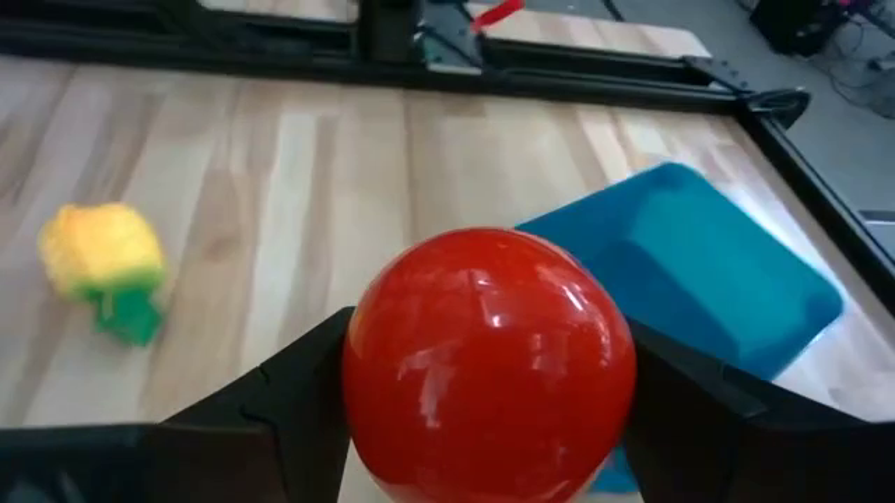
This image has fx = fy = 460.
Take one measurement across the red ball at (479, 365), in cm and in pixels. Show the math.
Physical span ≈ 5.1 cm
Edges: (343, 365), (635, 365)
Span in pixels = 635 - 343 = 292 px
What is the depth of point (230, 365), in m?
0.232
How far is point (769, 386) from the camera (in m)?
0.069
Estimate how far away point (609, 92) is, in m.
0.436
